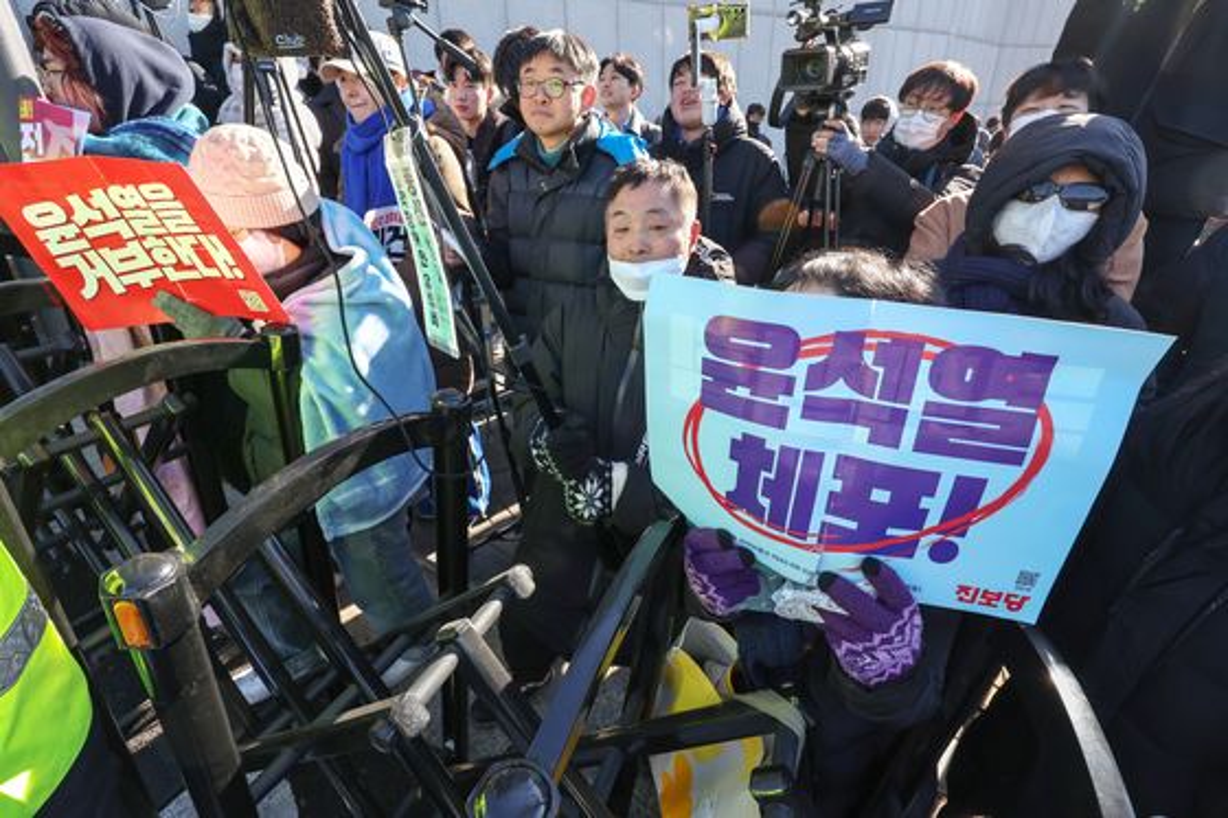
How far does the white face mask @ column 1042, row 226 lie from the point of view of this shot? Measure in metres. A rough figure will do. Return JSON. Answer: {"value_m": 1.4}
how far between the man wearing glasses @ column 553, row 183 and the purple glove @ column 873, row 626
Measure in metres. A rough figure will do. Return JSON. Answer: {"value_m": 1.6}
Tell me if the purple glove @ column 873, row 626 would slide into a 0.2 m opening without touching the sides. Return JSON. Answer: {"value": true}
